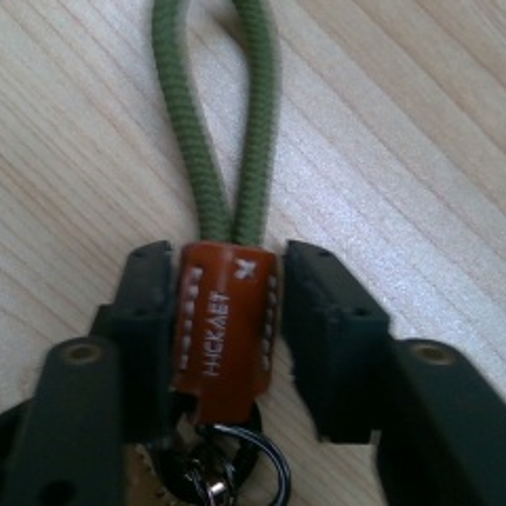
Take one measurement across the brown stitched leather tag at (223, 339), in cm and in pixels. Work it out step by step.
Physical size ≈ 3.3 cm
Opposite edges: (216, 422), (232, 245)
Apparent size = sqrt((232 - 216)^2 + (422 - 245)^2) = 178 px
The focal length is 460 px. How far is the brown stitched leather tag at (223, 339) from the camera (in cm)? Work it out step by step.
Depth = focal length * physical size / apparent size = 460 * 3.3 / 178 = 8.5 cm
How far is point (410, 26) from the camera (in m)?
0.11
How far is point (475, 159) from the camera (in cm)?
11.0
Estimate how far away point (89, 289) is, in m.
0.11
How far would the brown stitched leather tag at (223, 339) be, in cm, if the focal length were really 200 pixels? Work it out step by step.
Depth = focal length * physical size / apparent size = 200 * 3.3 / 178 = 3.7 cm
